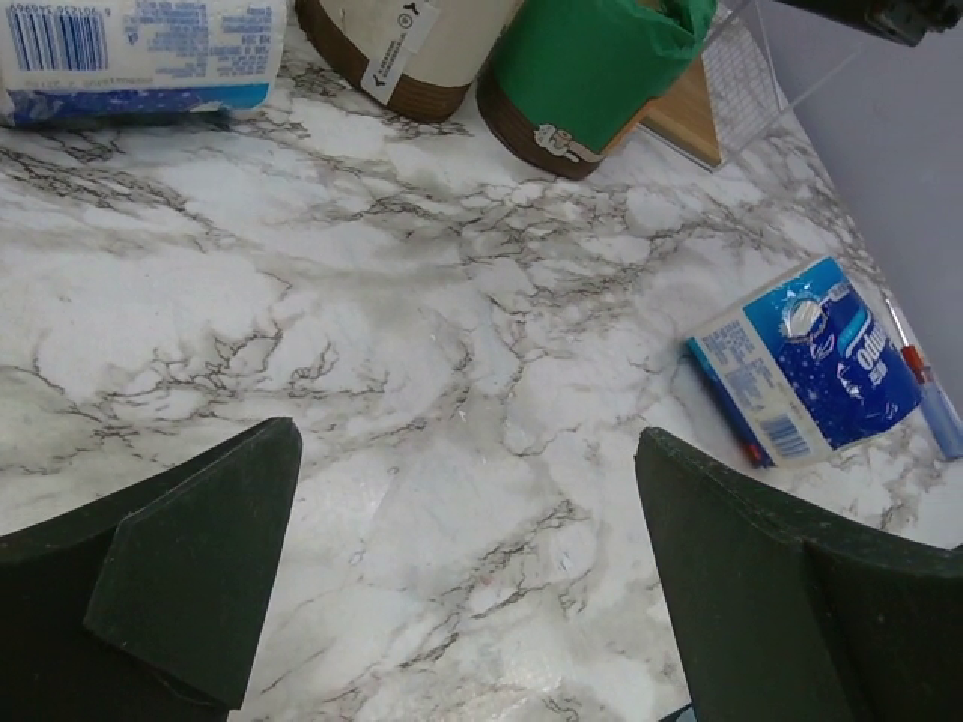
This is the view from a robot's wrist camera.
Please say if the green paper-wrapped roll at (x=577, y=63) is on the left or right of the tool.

Right, I think.

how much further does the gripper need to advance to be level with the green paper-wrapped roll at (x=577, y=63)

It's 0.304 m.

